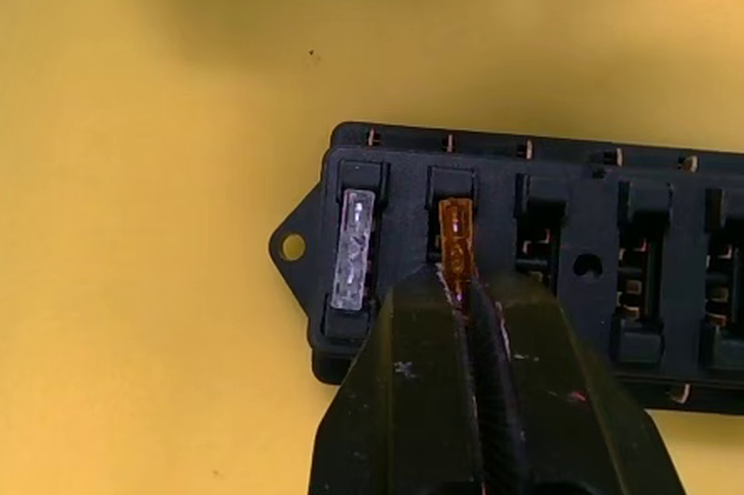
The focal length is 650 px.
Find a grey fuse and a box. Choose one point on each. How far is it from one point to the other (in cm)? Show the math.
Grey fuse: pixel (354, 249), depth ≈ 10.2 cm
Box: pixel (583, 265), depth ≈ 10.7 cm
Gap in the image plane ≈ 3.7 cm
Depth gap = 10.7 - 10.2 = 0.5 cm
Straight-line distance = √(gap in the image plane² + depth gap²) = √(3.7² + 0.5²) = 3.7 cm
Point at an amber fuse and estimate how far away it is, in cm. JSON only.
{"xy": [454, 235], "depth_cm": 10.1}
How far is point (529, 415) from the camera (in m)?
0.063
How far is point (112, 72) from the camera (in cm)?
13.9
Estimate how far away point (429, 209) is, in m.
0.106
